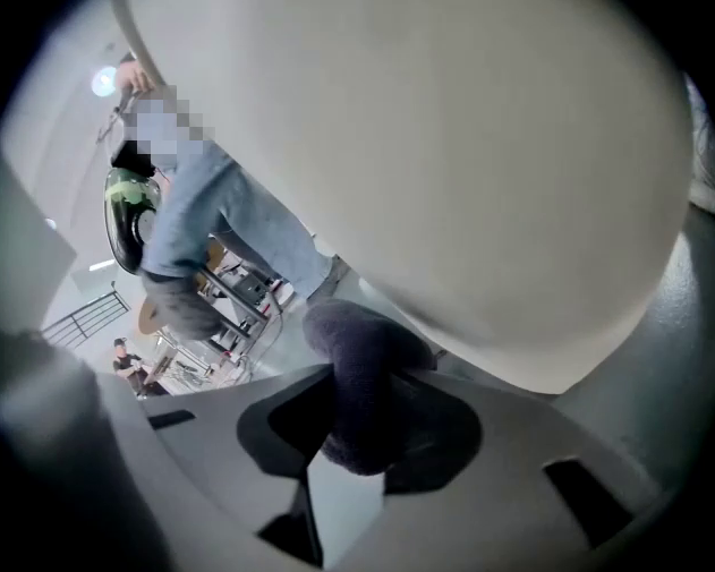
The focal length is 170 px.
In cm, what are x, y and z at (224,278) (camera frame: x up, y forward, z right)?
(7.8, 161.7, -147.7)

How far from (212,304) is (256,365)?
1455mm

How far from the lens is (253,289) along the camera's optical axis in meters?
1.87

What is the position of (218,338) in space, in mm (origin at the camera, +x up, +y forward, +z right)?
(-678, 1772, -1769)

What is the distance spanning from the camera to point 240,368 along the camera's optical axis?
0.81 meters

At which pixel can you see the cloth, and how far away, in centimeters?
(358, 353), 9.7 centimeters

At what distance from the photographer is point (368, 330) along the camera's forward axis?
0.10 m

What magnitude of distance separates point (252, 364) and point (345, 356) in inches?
37.70

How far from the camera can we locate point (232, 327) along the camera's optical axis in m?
1.39

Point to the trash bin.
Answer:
(445, 165)

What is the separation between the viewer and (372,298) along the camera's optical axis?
16.26 inches

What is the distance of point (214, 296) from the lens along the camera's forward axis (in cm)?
159.5

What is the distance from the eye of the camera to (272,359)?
2.003 ft

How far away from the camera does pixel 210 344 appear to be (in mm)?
993
